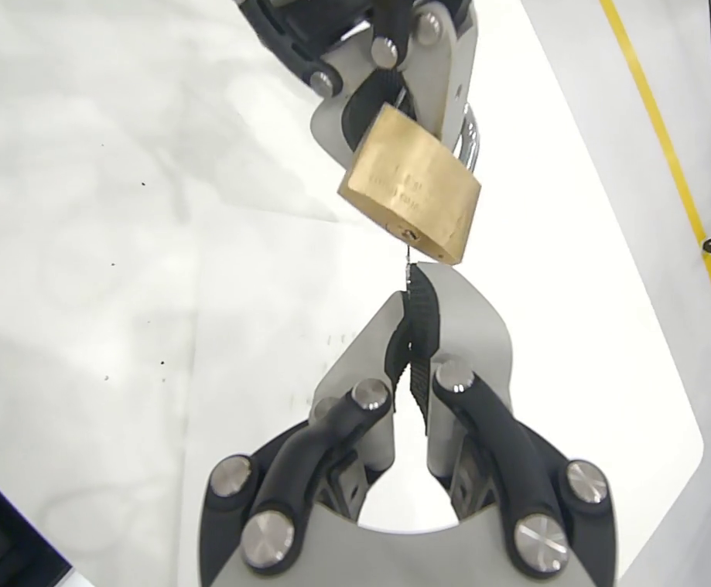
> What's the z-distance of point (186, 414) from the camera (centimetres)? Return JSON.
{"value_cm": 27.4}
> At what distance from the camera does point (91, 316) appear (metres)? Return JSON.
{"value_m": 0.256}
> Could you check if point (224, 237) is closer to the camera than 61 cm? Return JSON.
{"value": true}
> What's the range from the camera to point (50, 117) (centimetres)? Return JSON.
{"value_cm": 24.7}
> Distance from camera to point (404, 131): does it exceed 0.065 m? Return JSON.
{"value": true}
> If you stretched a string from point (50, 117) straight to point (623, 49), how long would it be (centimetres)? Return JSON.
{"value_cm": 202.9}
